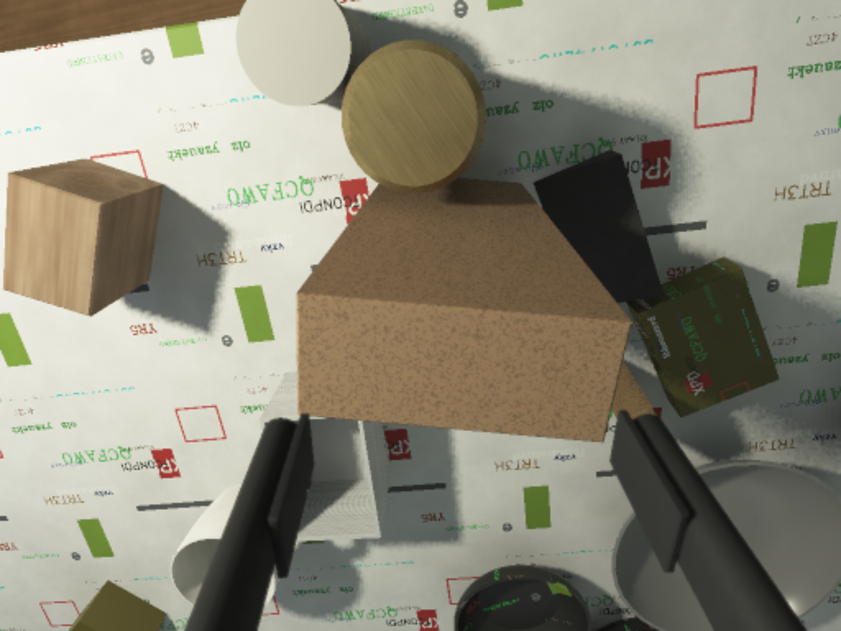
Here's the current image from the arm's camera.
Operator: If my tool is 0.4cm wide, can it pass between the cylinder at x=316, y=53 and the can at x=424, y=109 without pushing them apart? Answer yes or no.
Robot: Yes.
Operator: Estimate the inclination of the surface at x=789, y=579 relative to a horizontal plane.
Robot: 44 degrees.
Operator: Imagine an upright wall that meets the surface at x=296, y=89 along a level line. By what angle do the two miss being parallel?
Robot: 90 degrees.
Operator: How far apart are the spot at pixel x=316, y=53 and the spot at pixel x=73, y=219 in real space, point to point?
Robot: 17.3cm.
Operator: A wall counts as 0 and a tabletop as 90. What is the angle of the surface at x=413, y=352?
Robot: 90 degrees.
